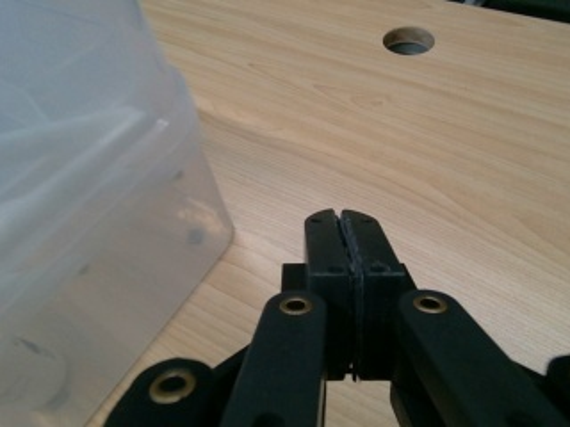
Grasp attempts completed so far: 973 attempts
<question>how far the point at (398, 239) from the box wall at (54, 223)
Roughly is fine. Write numbers in words.</question>
<answer>One hundred ninety millimetres.</answer>
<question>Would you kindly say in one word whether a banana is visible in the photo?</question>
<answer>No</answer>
<question>How far is the box wall at (54, 223) from me, looking through this camera? Roughly is fine. Write numbers in words.</question>
<answer>One hundred forty-nine millimetres.</answer>
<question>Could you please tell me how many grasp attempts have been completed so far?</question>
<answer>So far, 973 grasp attempts have been completed.</answer>
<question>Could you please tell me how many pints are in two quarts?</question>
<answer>Four pints</answer>
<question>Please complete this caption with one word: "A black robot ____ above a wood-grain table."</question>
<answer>Gripper</answer>
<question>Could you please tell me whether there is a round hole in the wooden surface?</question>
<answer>Yes, near the top right.</answer>
